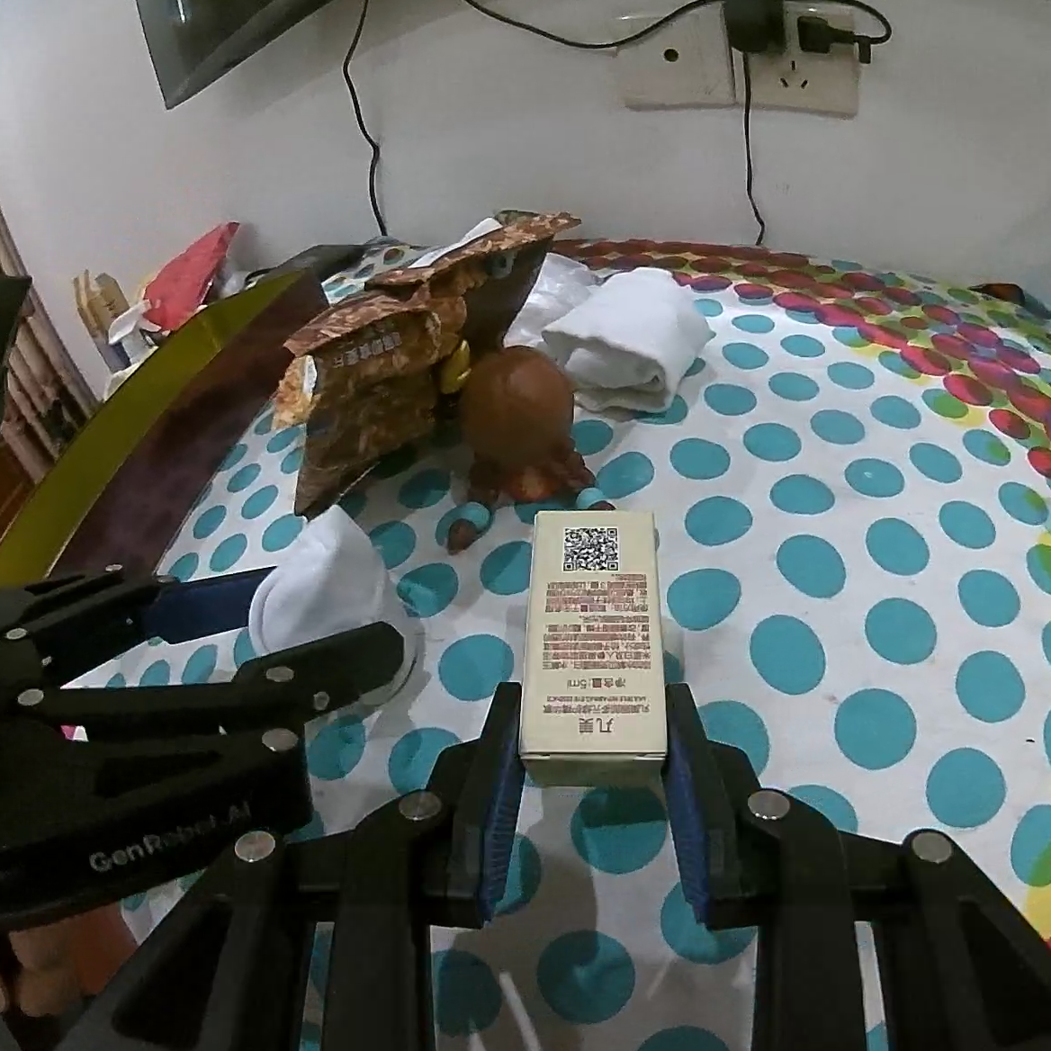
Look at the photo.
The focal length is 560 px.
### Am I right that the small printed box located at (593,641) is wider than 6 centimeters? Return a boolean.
false

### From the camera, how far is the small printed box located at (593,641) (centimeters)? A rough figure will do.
11 centimeters

